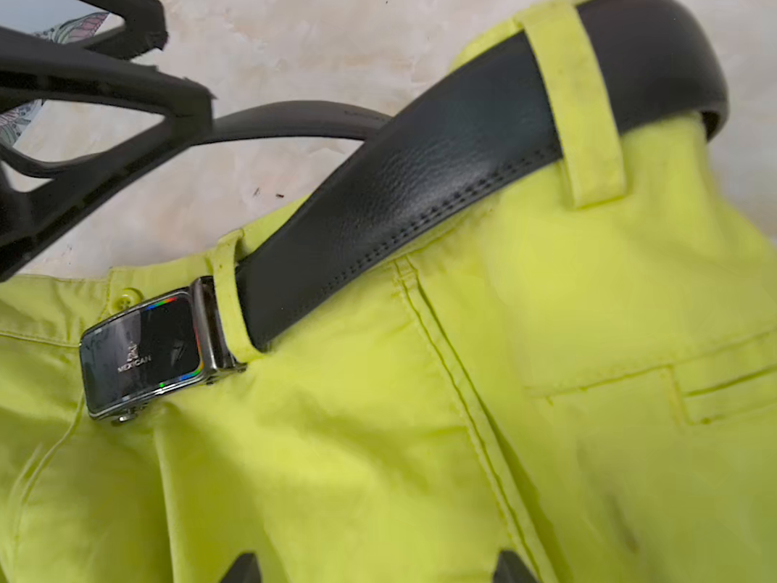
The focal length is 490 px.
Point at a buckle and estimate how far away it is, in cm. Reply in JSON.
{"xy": [156, 349], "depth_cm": 19.3}
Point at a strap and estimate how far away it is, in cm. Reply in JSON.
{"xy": [475, 135], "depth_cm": 12.1}
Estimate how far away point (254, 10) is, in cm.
36.2
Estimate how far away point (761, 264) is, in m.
0.113
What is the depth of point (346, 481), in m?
0.179
